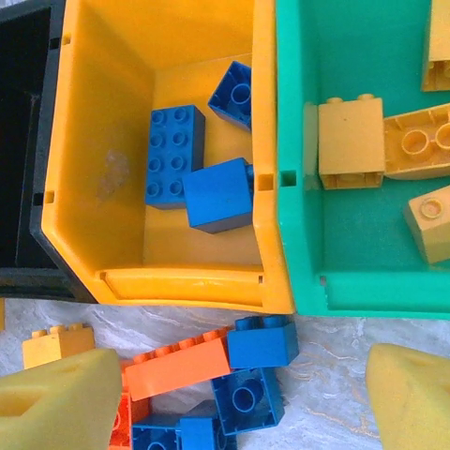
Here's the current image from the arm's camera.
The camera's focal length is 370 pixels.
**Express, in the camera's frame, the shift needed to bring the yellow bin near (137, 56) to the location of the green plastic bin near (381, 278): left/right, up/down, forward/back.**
Right by 5.2 in, down by 5.5 in, back by 3.4 in

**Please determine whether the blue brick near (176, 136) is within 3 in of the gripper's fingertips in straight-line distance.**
No

